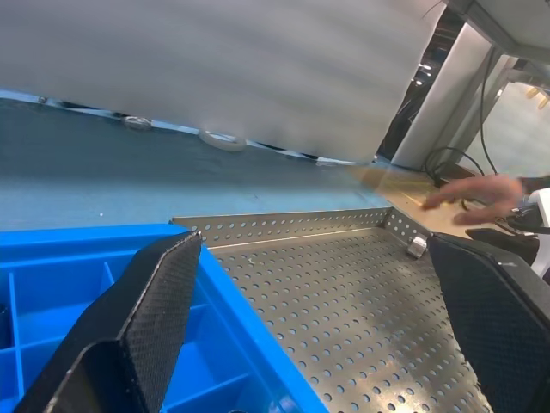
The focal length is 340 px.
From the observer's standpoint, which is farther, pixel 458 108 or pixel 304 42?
pixel 458 108

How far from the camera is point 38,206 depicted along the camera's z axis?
0.31 m

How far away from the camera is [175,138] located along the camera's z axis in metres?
0.59

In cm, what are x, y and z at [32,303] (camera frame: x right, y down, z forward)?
(-14.8, 5.8, 20.3)

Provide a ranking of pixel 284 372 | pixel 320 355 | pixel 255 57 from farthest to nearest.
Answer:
pixel 255 57 → pixel 320 355 → pixel 284 372

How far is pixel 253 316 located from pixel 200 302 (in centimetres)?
4.4

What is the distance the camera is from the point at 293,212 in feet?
1.37

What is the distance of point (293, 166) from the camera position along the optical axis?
70.2 cm

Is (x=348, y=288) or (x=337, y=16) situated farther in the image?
(x=337, y=16)

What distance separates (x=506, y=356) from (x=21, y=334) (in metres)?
0.24

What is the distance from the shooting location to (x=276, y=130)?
71.4 centimetres

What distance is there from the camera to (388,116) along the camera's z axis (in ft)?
2.80

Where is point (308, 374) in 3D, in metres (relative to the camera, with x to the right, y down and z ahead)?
(0.025, 0.124, 0.252)

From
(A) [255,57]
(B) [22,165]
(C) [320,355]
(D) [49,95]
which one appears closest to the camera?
(C) [320,355]

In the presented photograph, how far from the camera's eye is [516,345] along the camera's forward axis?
0.07m

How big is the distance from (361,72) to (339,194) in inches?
11.57

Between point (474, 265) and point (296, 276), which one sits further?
point (296, 276)

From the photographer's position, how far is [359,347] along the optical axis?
29.8 cm

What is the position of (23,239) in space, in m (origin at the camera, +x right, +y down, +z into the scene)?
(-0.147, 0.018, 0.195)

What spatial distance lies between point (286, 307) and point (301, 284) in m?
0.04

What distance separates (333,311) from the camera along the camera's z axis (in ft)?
1.09

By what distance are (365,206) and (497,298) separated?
58.0 centimetres

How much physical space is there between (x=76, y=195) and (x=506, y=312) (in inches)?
14.79
